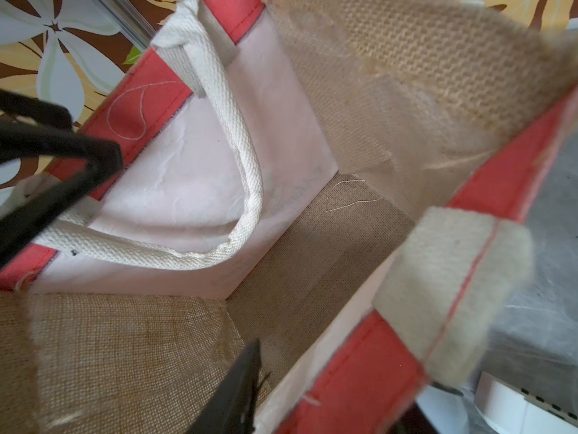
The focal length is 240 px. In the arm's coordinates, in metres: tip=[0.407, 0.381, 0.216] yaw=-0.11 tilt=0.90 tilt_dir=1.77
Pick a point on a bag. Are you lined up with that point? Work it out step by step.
Bag: at (77, 365)
Going straight down, the gripper lands at: (370, 333)
Offset right in the picture ≈ -0.178 m
Offset up in the picture ≈ -0.016 m
Picture right, in the arm's axes = (cos(yaw), sin(yaw)) = (cos(-0.11), sin(-0.11)) = (0.994, -0.110)
Picture up, in the arm's axes = (-sin(yaw), cos(yaw)) = (0.110, 0.994)
Move = offset right × picture right + offset up × picture up = -0.178 × (0.994, -0.110) + (-0.016) × (0.110, 0.994) = (-0.179, 0.004) m
Goal = tip + move = (0.407, 0.381) + (-0.179, 0.004) = (0.228, 0.385) m
Length of the move = √((-0.179)² + 0.004²) = 0.179 m
Lined up (within 0.02 m)? 0.179 ≥ 0.02, so no
